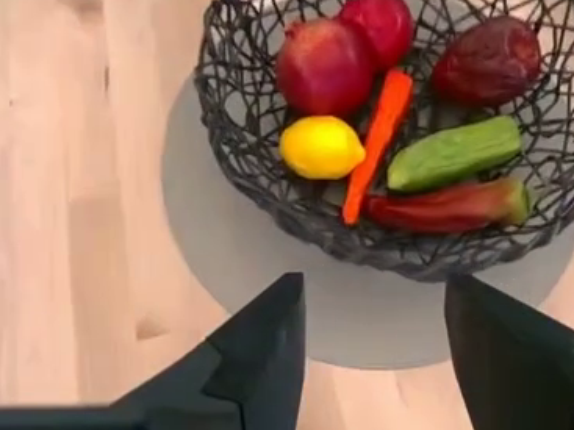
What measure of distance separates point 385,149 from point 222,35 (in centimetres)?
15.8

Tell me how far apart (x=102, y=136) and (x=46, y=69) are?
0.098 metres

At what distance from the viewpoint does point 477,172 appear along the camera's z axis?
0.423 metres

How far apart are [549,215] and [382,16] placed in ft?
0.703

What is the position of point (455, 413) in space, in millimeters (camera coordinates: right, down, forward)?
(127, 148, 368)

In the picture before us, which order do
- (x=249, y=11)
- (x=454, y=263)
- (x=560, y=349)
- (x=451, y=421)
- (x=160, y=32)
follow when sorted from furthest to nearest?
(x=160, y=32) → (x=249, y=11) → (x=451, y=421) → (x=454, y=263) → (x=560, y=349)

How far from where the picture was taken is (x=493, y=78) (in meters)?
0.387

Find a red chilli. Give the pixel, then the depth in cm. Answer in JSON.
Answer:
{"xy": [448, 208], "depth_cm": 37.7}

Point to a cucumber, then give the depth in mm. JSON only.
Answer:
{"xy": [452, 157], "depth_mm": 393}

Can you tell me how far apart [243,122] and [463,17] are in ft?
0.761

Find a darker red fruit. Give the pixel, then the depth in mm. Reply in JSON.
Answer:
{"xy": [490, 58], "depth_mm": 384}

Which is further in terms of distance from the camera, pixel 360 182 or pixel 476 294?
pixel 360 182

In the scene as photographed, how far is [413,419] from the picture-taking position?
36.8 centimetres

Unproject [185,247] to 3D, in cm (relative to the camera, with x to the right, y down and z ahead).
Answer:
(-8.2, 2.7, 42.7)

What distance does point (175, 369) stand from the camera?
0.067 m

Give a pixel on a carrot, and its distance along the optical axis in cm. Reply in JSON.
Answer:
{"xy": [374, 146], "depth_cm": 41.3}

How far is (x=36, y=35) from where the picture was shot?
516mm

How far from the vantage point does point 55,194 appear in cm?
45.1

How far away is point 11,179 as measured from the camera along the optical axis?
1.507ft

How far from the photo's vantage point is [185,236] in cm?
43.1

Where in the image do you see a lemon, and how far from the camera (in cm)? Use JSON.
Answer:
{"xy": [321, 146], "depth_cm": 39.3}

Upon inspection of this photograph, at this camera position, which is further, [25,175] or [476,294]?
[25,175]
